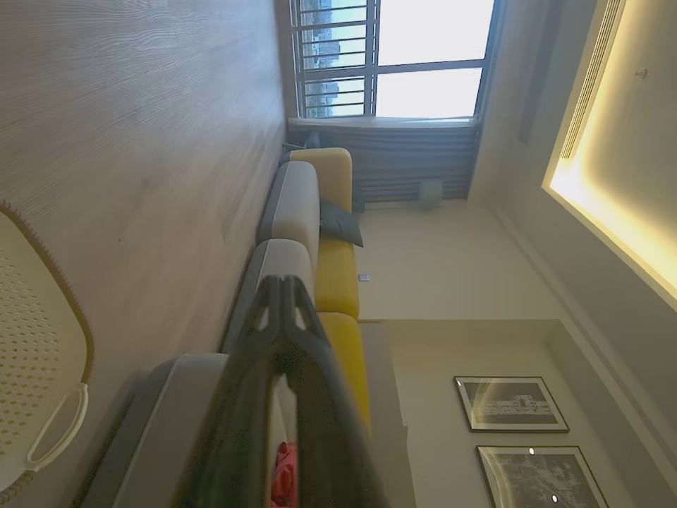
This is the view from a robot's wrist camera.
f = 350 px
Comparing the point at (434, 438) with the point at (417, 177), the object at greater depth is the point at (417, 177).
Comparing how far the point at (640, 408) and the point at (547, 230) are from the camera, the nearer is the point at (640, 408).
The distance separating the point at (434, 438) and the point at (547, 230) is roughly 239 centimeters.
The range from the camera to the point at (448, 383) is 283 centimeters.
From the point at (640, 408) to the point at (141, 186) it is 297 centimeters.
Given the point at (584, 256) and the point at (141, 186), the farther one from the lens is the point at (584, 256).
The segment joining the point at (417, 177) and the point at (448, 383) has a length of 248 centimeters.
